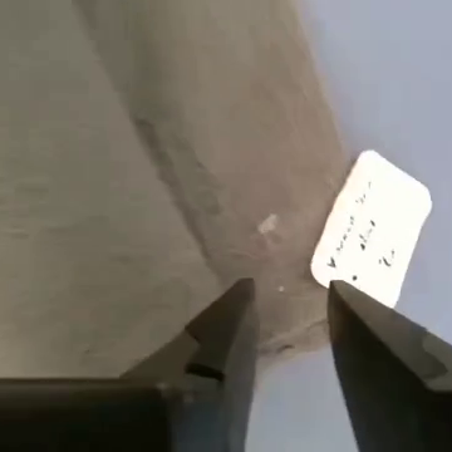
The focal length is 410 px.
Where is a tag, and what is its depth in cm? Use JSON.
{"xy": [372, 229], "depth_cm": 15.1}
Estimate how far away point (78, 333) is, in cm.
14.6
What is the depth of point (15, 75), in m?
0.137
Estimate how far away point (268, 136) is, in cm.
14.7
